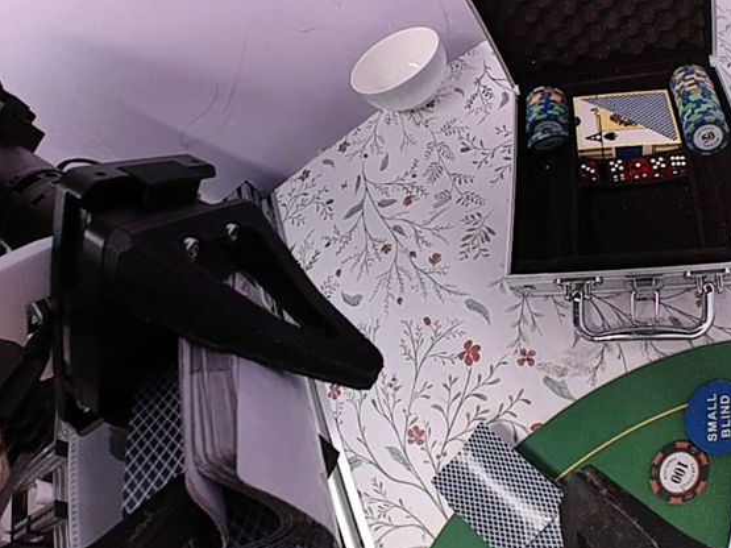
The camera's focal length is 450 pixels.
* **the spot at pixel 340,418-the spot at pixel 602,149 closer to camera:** the spot at pixel 602,149
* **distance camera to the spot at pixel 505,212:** 38.1 centimeters
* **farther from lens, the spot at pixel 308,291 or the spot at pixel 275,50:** the spot at pixel 275,50
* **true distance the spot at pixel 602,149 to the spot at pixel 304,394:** 32.3 centimeters
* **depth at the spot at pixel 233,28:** 48.3 centimeters
